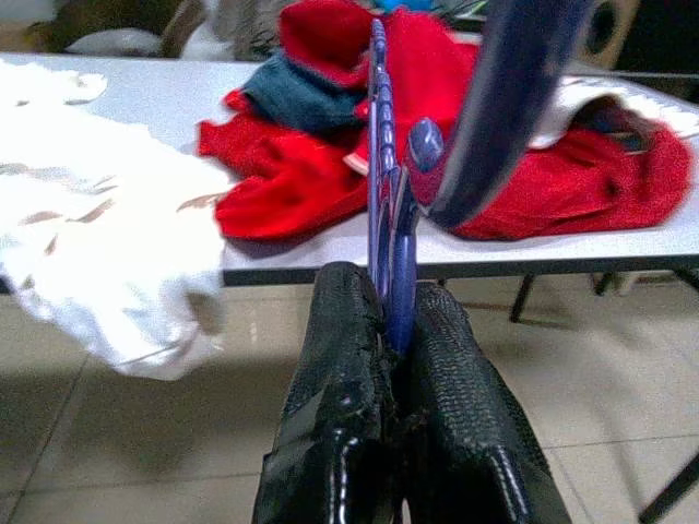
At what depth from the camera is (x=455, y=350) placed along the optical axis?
65 mm

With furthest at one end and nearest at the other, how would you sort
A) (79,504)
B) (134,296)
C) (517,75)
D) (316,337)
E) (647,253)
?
1. (79,504)
2. (647,253)
3. (134,296)
4. (316,337)
5. (517,75)

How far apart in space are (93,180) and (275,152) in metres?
0.153

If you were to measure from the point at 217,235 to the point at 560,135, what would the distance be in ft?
1.093

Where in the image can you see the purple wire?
(384, 197)

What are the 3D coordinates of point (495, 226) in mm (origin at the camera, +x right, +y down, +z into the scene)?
(112, -23, 338)

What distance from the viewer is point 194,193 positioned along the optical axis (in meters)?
0.370

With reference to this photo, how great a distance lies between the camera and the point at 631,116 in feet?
1.392

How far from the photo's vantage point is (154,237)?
12.10 inches

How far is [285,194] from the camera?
33.5 cm

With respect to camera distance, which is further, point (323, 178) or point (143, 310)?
point (323, 178)

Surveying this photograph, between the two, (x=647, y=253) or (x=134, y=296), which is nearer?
(x=134, y=296)

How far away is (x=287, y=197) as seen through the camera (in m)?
0.336

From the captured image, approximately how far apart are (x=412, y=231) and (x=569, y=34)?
3.7 cm

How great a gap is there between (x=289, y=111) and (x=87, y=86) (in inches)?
16.15

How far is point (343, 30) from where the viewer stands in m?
0.428

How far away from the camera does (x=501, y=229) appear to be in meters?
0.339

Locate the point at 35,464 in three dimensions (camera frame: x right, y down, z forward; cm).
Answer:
(-62.8, 41.7, 88.8)
